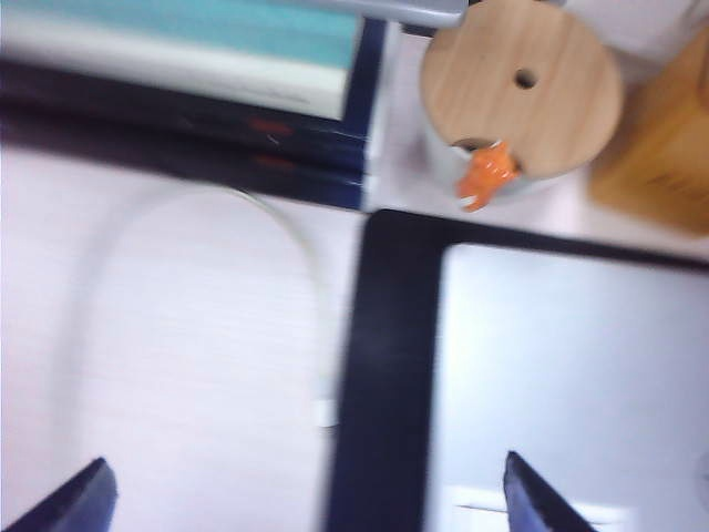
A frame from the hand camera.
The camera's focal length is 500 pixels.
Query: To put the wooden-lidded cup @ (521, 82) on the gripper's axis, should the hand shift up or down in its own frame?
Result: up
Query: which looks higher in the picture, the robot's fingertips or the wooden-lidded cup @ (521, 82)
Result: the wooden-lidded cup @ (521, 82)
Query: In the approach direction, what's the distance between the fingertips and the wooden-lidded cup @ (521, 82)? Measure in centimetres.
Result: around 21.5 centimetres
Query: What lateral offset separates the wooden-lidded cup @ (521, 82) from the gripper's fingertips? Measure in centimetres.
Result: right by 8.8 centimetres
